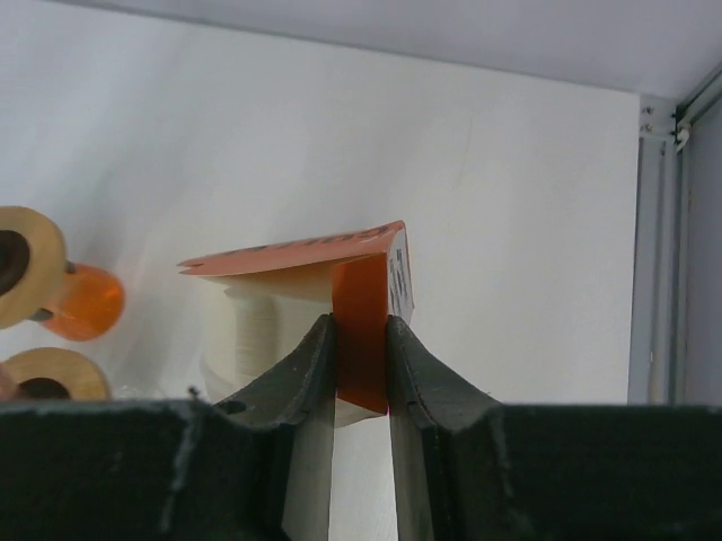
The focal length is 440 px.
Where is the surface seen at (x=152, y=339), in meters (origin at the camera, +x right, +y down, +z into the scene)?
(-0.250, 0.078, 0.514)

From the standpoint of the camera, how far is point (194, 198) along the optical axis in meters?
0.571

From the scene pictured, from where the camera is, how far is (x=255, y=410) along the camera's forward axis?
0.072 meters

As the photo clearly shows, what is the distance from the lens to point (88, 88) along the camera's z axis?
635 mm

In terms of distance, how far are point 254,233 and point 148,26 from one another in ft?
1.309

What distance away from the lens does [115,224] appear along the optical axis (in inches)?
22.20

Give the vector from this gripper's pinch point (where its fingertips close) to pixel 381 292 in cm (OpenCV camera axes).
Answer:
(0.6, -1.1, -1.7)

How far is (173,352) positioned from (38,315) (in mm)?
136

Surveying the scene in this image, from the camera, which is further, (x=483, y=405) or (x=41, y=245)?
(x=41, y=245)

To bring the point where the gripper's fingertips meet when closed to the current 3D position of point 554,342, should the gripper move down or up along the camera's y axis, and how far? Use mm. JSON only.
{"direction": "down", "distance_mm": 61}

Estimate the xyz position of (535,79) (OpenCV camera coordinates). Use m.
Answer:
(0.237, -0.272, 0.612)

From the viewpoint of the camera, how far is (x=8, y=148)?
606mm

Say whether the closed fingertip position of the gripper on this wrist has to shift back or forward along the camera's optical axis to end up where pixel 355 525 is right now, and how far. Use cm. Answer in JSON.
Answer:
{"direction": "forward", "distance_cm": 29.6}

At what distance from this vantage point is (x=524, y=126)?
1.930 feet

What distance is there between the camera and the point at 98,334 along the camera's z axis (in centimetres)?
51.2

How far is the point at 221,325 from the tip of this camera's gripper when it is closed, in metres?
0.052

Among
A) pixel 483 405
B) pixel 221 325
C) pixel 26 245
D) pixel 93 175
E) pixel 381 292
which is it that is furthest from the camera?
pixel 93 175

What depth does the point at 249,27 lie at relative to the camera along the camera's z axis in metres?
0.655

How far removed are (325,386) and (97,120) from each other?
0.691 metres

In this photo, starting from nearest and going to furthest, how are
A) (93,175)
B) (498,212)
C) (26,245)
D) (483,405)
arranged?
(483,405), (26,245), (498,212), (93,175)

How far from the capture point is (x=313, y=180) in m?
0.574

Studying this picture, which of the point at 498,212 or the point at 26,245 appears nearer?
the point at 26,245

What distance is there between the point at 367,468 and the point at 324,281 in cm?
37.6

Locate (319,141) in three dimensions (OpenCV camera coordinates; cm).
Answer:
(-6.2, -17.7, 59.2)

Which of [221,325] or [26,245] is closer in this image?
[221,325]

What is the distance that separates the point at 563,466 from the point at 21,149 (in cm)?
77.9

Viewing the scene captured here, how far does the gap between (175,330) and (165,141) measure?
0.879 feet
